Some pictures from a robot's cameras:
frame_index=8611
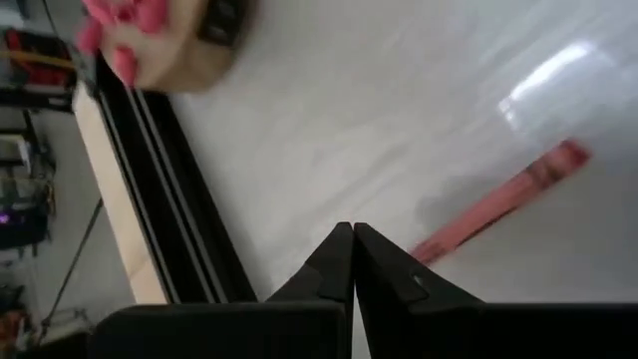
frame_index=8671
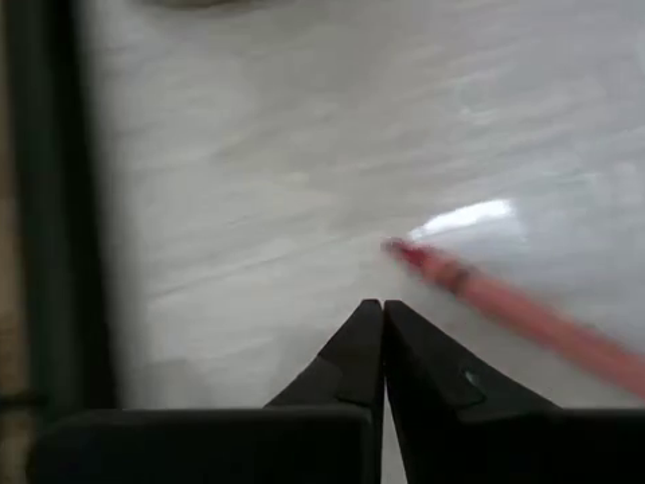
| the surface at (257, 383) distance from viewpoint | 13.3cm |
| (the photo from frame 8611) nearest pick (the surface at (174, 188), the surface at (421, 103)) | the surface at (421, 103) |
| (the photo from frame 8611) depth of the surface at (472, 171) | 12.6cm |
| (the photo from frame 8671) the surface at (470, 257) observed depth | 12.0cm |
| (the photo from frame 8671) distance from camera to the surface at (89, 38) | 17.2cm |
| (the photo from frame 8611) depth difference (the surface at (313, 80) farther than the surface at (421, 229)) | 3.8cm |
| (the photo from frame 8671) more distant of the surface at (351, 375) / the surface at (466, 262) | the surface at (466, 262) |
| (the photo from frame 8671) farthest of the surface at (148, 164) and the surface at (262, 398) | the surface at (148, 164) |
